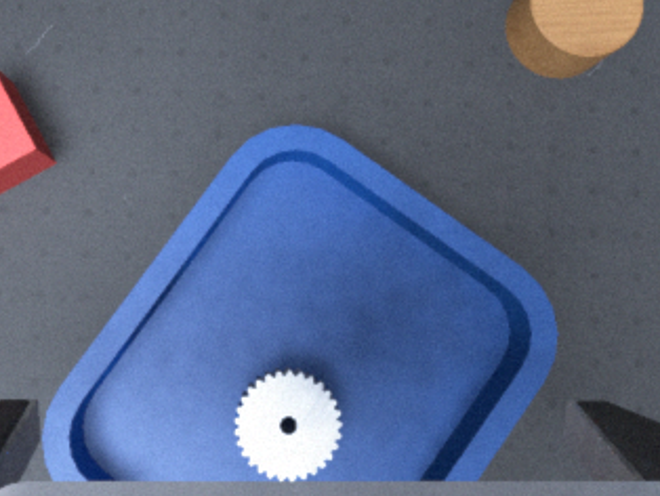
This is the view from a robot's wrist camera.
<question>Checking: how far is the cylinder at (574, 13) from my camera right now?
Options: 22.0 cm | 13.2 cm</question>
<answer>22.0 cm</answer>
<question>Estimate the camera's range to the point at (484, 110).
Options: 35.6 cm | 52.9 cm | 23.9 cm</question>
<answer>23.9 cm</answer>
<question>Estimate how far from the lens the point at (608, 45) is.
Options: 10.5 cm | 5.0 cm | 2.4 cm | 22.0 cm</question>
<answer>22.0 cm</answer>
<question>Estimate the distance between the camera and the gear at (293, 440).
Options: 39.8 cm | 20.9 cm</question>
<answer>20.9 cm</answer>
<question>Calculate the distance from the gear at (293, 440) to the cylinder at (574, 13).
Options: 7.5 cm | 29.2 cm | 14.8 cm</question>
<answer>14.8 cm</answer>
<question>Say whether the tray at (320, 307) is located less than 40 cm from the camera that shot this.
Options: Yes | No</question>
<answer>Yes</answer>
<question>Guess how far the point at (249, 259) is from the lens.
Options: 22.5 cm | 13.7 cm</question>
<answer>22.5 cm</answer>
<question>Is the point at (492, 263) farther from the camera than the point at (658, 7), or is it the other way around?
Options: the point at (492, 263) | the point at (658, 7)</question>
<answer>the point at (658, 7)</answer>
